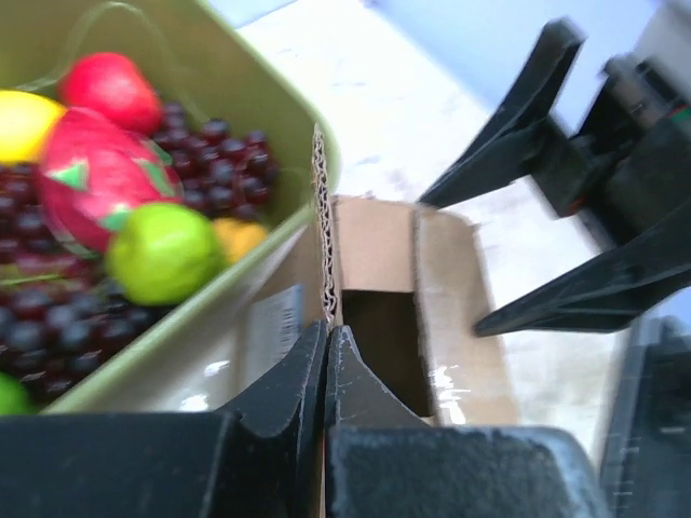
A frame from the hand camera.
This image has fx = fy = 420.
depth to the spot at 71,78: 14 in
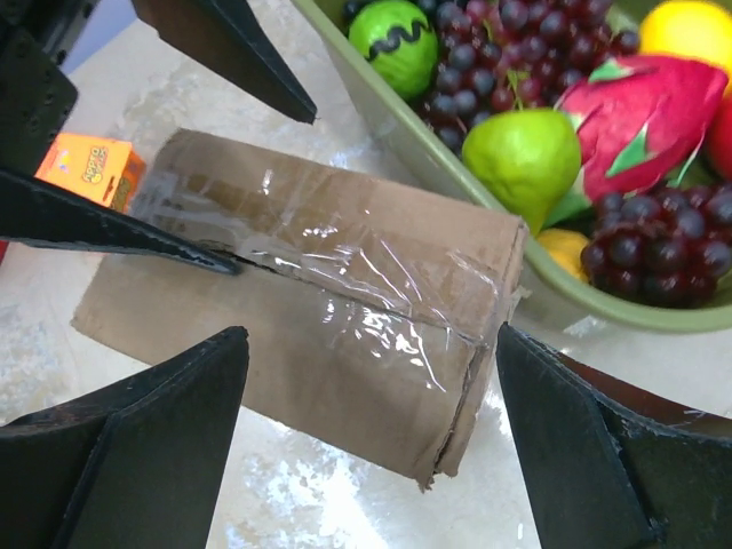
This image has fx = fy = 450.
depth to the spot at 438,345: 6 in
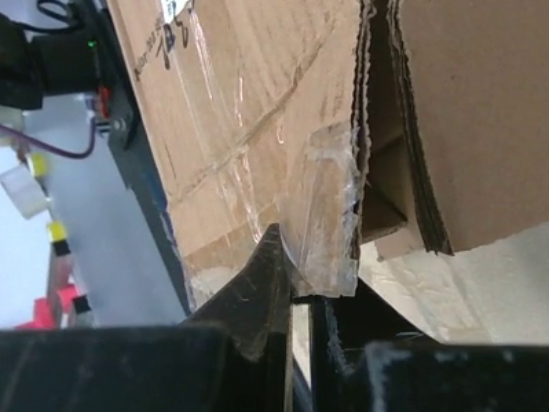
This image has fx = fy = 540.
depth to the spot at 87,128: 27 in
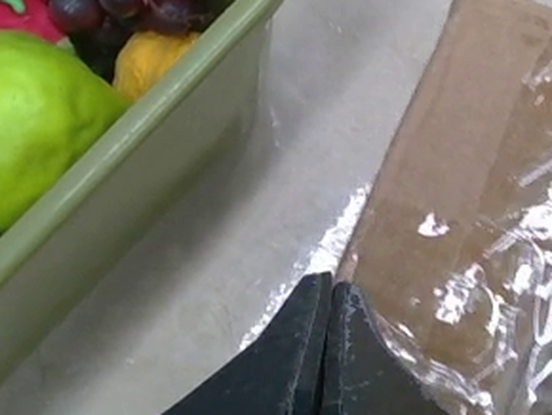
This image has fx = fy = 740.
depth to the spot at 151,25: 12 in
